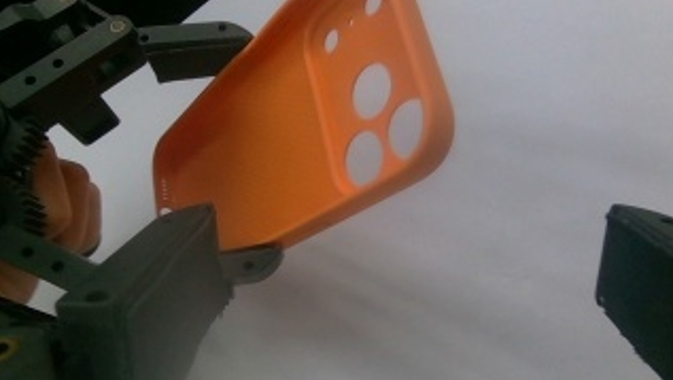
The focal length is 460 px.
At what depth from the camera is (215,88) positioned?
0.648 ft

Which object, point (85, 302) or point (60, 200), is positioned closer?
point (85, 302)

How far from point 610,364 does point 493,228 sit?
7.8 centimetres

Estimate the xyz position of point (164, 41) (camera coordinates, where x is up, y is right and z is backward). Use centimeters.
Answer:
(5.4, -6.3, -17.3)

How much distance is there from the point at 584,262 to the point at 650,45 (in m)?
0.15

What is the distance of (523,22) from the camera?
310mm

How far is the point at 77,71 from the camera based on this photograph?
0.540 feet

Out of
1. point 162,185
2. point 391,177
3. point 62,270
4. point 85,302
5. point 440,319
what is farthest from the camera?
point 162,185

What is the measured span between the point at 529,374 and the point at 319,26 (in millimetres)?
158

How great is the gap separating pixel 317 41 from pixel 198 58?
49 millimetres

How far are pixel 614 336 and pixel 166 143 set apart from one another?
21.5 cm

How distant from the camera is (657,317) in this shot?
7.8 cm

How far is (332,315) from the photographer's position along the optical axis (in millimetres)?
230

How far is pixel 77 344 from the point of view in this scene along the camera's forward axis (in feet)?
0.21

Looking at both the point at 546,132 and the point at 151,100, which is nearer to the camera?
the point at 546,132

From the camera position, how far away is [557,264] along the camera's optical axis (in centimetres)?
20.3

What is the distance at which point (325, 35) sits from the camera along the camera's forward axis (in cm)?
16.3

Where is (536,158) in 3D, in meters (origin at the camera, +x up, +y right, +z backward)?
(0.017, 0.108, -0.241)

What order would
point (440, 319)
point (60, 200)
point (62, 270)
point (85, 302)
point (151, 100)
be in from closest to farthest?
point (85, 302) → point (62, 270) → point (60, 200) → point (440, 319) → point (151, 100)

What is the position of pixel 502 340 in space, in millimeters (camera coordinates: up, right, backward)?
(-65, 71, -192)

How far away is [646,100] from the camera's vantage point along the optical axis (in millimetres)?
237

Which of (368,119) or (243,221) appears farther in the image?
(243,221)

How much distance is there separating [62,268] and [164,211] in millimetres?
82
